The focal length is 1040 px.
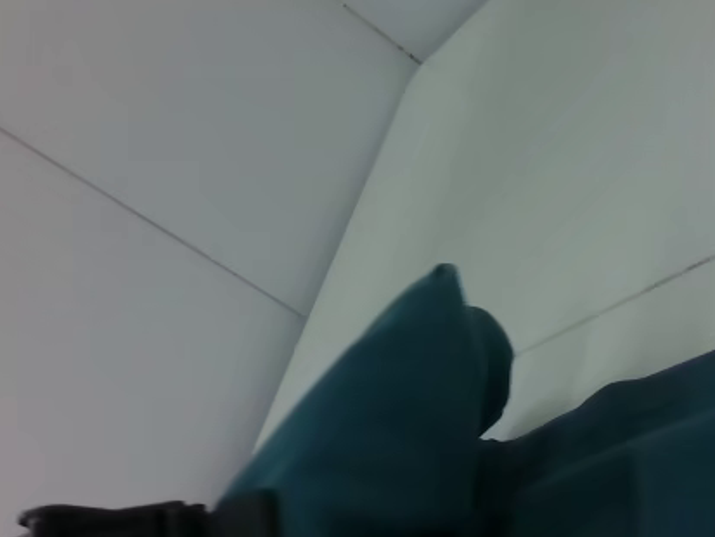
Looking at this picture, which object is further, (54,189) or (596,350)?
(54,189)

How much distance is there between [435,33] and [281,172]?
10.41 inches

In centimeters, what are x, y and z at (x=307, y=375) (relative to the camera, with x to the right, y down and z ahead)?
(-4.7, 10.1, 99.6)

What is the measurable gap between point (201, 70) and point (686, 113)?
63.7 centimetres

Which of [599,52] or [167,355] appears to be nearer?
[599,52]

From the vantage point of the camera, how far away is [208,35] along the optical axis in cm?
114.7

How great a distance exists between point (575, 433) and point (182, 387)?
0.574 m

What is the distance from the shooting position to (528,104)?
0.877m

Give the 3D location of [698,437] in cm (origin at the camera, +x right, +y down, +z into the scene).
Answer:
(14.4, 7.1, 43.7)

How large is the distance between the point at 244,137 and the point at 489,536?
688 mm

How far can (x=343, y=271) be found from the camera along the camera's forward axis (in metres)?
1.092

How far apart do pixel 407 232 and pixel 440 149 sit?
0.342 ft

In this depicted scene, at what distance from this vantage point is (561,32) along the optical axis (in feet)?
2.981

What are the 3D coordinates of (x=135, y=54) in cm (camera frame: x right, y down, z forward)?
(-22.7, -22.0, 109.9)

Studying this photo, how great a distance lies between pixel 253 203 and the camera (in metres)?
1.121

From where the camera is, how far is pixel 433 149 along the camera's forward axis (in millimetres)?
1049

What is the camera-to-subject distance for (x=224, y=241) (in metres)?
1.091

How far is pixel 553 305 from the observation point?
2.079 ft

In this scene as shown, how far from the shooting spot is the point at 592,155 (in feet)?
2.319

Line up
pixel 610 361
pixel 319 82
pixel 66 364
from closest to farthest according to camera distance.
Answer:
pixel 610 361, pixel 66 364, pixel 319 82

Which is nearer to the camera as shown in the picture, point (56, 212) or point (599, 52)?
point (599, 52)

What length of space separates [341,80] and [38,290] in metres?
0.432

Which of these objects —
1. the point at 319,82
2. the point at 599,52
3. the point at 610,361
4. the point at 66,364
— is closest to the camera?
the point at 610,361
